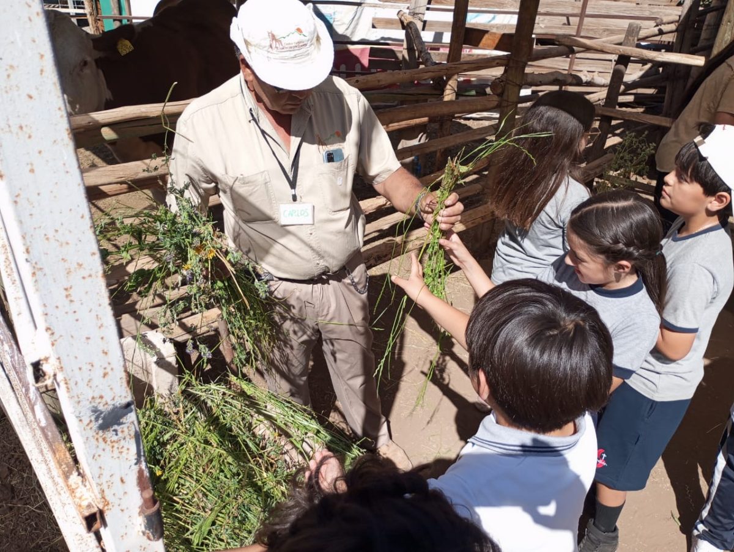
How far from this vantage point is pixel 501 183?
7.95 ft

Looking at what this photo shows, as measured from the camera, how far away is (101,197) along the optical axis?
8.63 feet

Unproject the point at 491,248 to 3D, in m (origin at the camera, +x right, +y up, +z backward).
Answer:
(1.03, 0.23, -4.72)

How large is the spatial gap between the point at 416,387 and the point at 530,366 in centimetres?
226

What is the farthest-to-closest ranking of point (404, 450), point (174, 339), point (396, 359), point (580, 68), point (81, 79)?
1. point (580, 68)
2. point (81, 79)
3. point (396, 359)
4. point (404, 450)
5. point (174, 339)

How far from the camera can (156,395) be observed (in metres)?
2.12

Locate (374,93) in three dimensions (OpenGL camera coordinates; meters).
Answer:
(0.05, 1.29, -4.00)

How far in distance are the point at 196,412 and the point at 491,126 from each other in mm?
3542

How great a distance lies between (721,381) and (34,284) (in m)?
3.85

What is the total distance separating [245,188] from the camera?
1.99 m

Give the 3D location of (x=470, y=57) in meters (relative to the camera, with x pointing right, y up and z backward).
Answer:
(1.60, 3.38, -8.82)

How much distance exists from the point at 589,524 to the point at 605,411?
0.55 m

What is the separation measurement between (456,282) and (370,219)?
1210 mm

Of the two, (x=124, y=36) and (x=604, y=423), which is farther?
(x=124, y=36)

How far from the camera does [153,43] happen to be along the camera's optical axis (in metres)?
4.95

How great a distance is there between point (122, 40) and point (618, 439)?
4.59m

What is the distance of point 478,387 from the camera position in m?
1.25

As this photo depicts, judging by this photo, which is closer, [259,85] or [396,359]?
[259,85]

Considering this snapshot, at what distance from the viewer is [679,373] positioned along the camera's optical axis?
1.99m

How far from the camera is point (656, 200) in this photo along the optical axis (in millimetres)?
4215

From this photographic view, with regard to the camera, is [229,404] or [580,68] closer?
[229,404]

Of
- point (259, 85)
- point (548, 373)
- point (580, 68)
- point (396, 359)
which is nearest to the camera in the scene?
point (548, 373)

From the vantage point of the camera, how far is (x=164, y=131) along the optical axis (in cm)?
289
